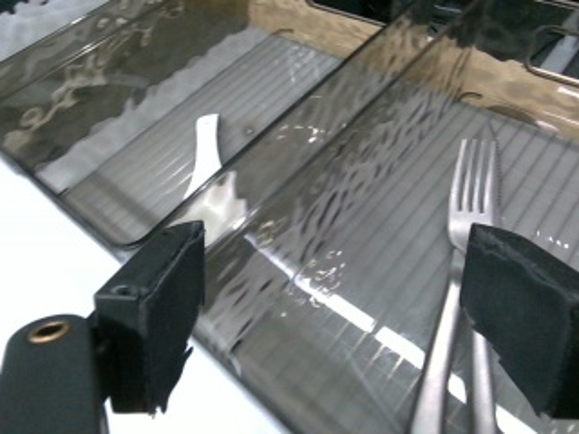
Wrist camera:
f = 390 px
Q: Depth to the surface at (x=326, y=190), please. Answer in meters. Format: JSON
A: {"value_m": 0.20}
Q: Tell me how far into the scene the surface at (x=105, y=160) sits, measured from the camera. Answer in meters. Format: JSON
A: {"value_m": 0.30}
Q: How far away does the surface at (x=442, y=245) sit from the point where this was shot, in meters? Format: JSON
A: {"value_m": 0.22}
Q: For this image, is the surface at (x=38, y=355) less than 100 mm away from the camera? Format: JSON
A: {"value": true}
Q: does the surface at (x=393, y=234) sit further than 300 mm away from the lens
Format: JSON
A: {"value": false}
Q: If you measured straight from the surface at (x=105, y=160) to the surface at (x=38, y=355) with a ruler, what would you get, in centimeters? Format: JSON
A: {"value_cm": 27}
